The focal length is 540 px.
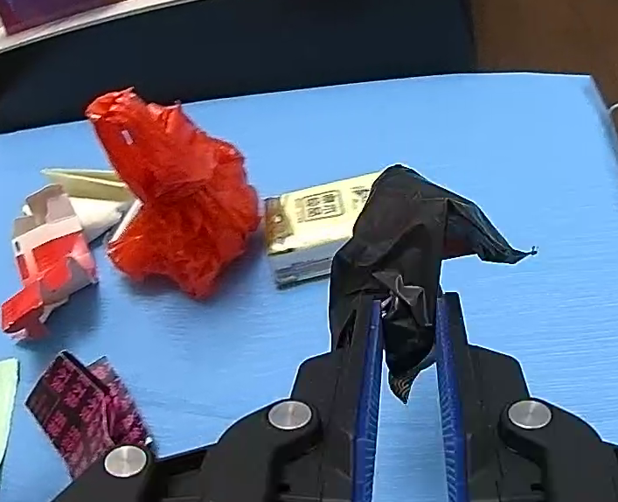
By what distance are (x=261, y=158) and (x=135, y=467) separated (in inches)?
13.30

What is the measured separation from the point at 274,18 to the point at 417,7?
12.0 centimetres

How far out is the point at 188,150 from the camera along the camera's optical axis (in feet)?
0.84

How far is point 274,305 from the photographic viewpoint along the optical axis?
29.3cm

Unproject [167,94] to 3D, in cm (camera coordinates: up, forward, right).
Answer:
(14.6, 49.4, -14.1)

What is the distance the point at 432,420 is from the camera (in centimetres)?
22.5

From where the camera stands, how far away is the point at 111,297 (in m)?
0.33

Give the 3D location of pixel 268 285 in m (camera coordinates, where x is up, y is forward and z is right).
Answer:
(-0.020, 0.304, -0.023)

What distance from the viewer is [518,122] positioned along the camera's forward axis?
0.35 meters

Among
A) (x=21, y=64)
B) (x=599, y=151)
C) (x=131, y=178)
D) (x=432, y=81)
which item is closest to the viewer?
(x=131, y=178)

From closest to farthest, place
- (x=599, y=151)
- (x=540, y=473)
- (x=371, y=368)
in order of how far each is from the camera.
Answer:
1. (x=540, y=473)
2. (x=371, y=368)
3. (x=599, y=151)

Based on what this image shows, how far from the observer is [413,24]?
1.299 feet

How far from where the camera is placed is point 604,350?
220mm

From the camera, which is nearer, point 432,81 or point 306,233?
point 306,233

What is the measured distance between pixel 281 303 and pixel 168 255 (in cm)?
6.7

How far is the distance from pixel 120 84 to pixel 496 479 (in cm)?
52.0

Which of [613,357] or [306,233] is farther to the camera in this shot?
[306,233]

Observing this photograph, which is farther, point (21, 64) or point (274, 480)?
point (21, 64)

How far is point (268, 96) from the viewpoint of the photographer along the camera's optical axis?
1.502ft

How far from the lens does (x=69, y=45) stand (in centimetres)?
47.9

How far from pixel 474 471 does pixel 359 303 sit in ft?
0.16

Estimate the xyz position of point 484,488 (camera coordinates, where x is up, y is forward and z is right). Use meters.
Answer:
(-0.033, 0.066, 0.022)

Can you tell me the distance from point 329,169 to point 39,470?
0.27 metres
